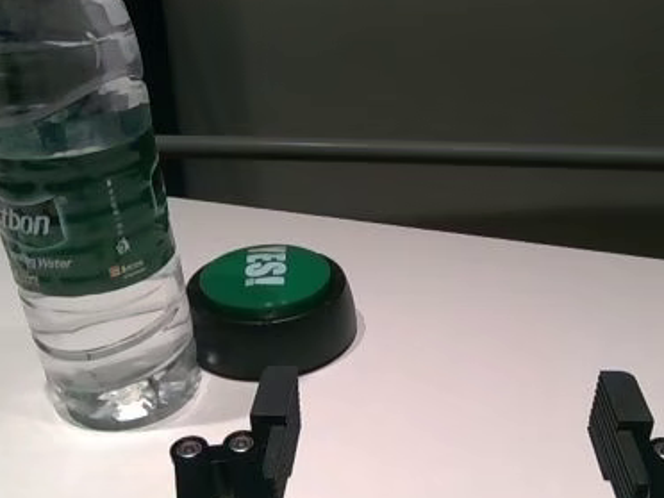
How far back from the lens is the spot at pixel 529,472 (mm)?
270 millimeters

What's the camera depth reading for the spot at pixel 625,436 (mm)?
145 millimeters

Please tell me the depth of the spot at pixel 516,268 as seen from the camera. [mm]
421 millimeters

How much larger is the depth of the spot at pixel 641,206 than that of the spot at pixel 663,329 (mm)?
552 millimeters

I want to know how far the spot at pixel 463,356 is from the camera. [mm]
344 millimeters

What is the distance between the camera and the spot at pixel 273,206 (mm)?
1054 millimeters

